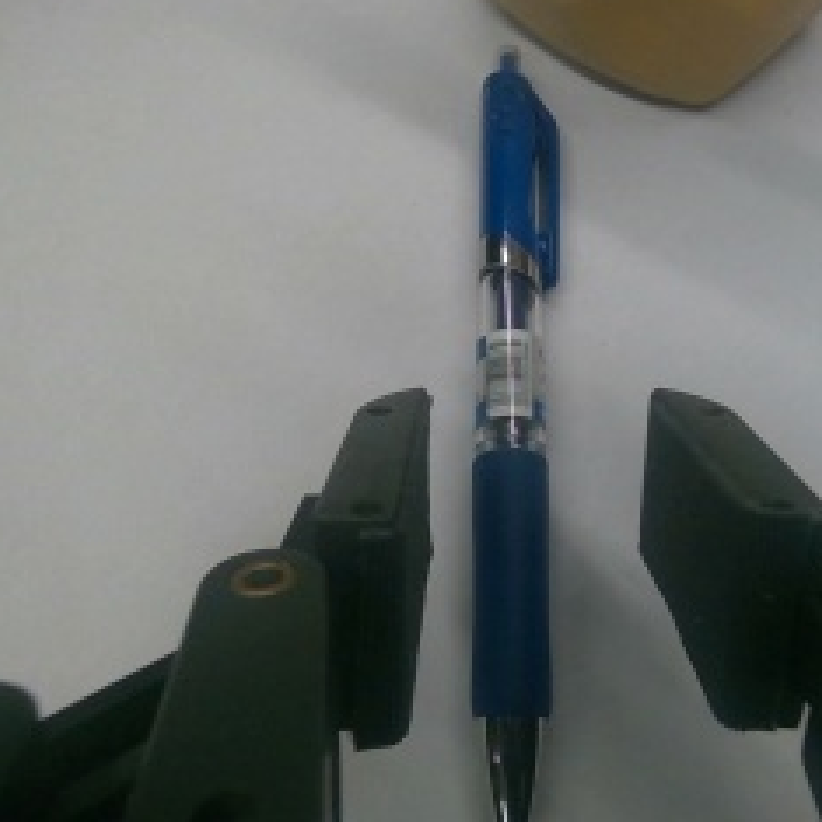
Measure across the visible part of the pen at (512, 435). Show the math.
Actual size ~ 1.1 cm
Edge pixels: (477, 435), (544, 436)
Apparent size = sqrt((544 - 477)**2 + (436 - 435)**2) = 67 px
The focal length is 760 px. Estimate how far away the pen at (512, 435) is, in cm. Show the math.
Distance from the camera = focal length * actual size / apparent size = 760 * 1.1 / 67 = 12.5 cm
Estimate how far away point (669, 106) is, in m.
0.167
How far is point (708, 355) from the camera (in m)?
0.138
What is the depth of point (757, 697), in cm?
7.4
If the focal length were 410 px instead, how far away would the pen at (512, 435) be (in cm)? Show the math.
Distance from the camera = focal length * actual size / apparent size = 410 * 1.1 / 67 = 6.7 cm
